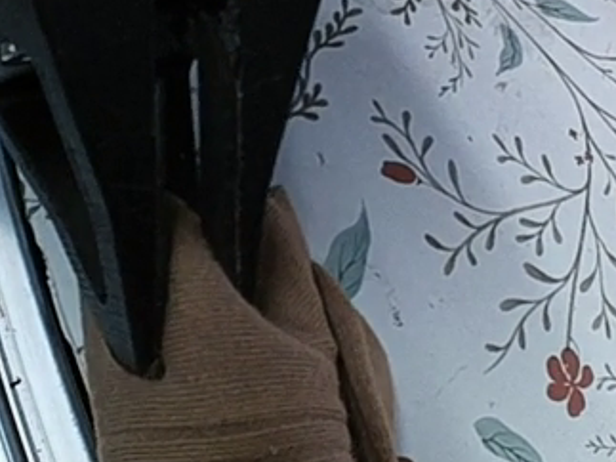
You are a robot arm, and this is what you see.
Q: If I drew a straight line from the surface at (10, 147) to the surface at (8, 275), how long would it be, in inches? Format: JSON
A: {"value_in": 1.7}
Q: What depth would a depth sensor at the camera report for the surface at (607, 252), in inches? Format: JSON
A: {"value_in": 7.6}
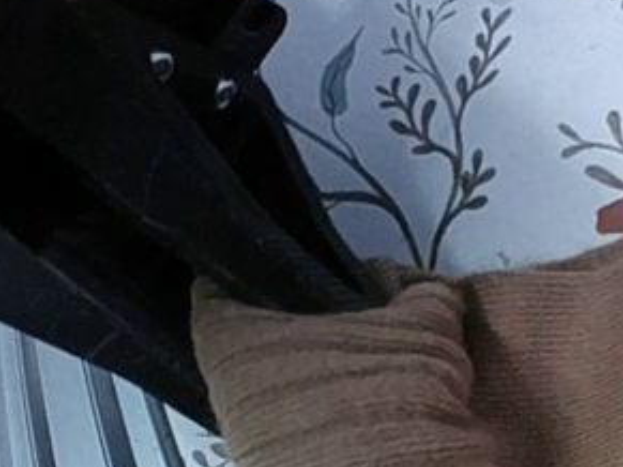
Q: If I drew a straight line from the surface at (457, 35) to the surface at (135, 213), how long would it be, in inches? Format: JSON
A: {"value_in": 3.7}
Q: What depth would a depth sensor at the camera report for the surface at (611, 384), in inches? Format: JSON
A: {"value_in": 3.8}
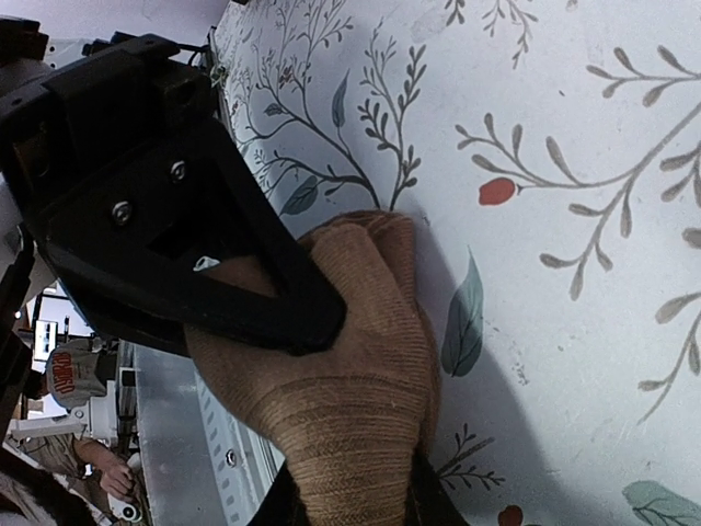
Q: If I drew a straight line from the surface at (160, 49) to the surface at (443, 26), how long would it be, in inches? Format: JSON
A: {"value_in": 3.6}
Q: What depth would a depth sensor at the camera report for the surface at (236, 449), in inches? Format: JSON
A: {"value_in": 7.0}
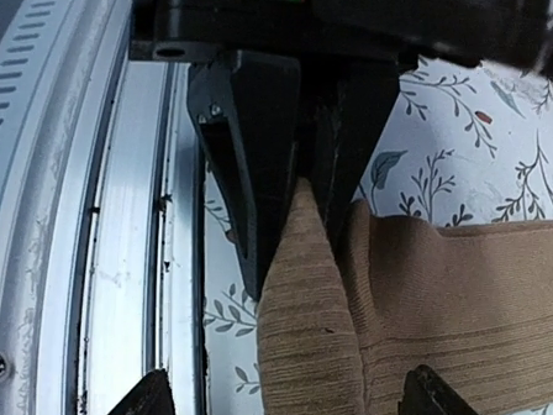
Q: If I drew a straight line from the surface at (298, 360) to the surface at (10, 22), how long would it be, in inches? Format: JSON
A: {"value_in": 10.0}
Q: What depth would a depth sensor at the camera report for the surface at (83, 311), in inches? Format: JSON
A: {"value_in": 5.6}
